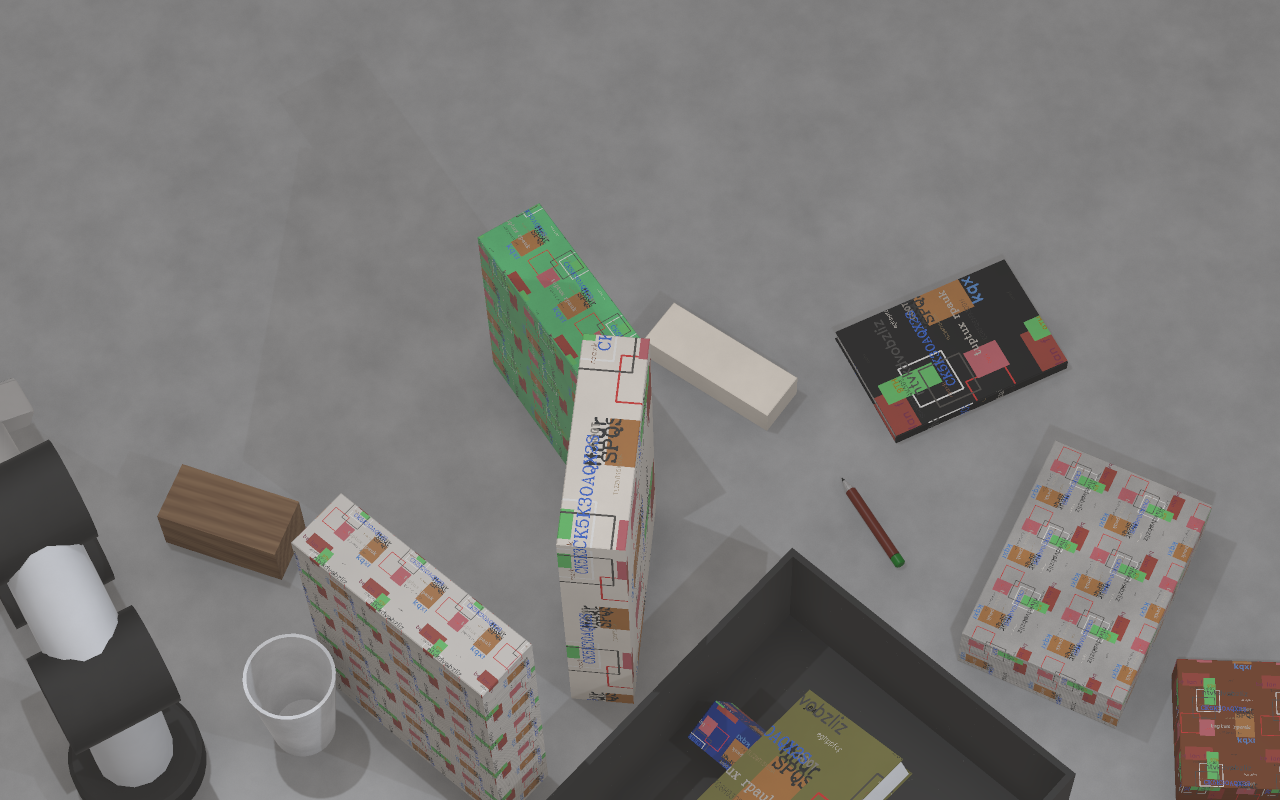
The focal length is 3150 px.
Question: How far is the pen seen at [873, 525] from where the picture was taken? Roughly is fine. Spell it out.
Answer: nine feet

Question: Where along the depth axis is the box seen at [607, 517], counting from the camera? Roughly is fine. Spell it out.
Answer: eight feet

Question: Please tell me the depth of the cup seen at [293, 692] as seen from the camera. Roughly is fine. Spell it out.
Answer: nine feet

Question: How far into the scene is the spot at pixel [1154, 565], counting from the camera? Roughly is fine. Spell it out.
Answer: nine feet

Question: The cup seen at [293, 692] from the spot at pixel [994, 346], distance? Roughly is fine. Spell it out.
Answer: two feet

